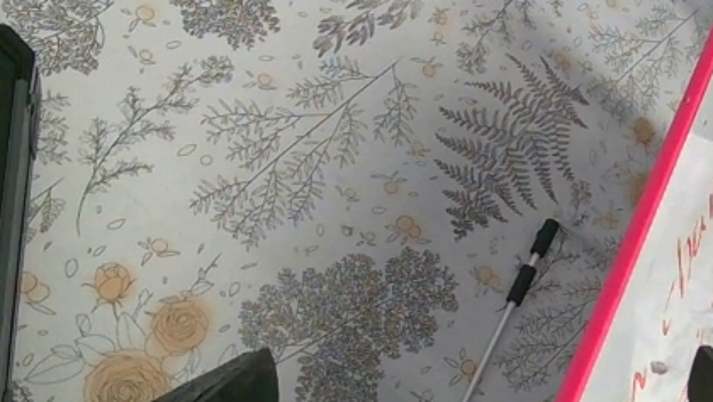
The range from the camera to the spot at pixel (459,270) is 45.1 centimeters.
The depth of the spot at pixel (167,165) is 42.4 centimeters.
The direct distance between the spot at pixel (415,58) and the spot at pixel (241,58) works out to 11.0 centimeters.
